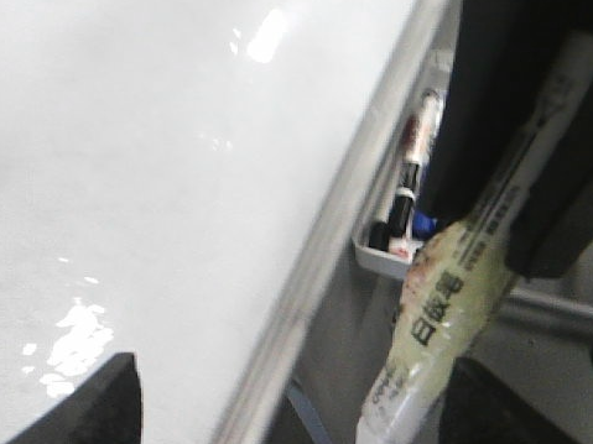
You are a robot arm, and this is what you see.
(1) How far is the marker at 441,312 from where the picture was taken?
Solution: 14 cm
(2) Report the depth value at the spot at 555,218.
Solution: 11 cm
(3) I want to know how far the spot at 544,9 is from the camera.
Solution: 11 cm
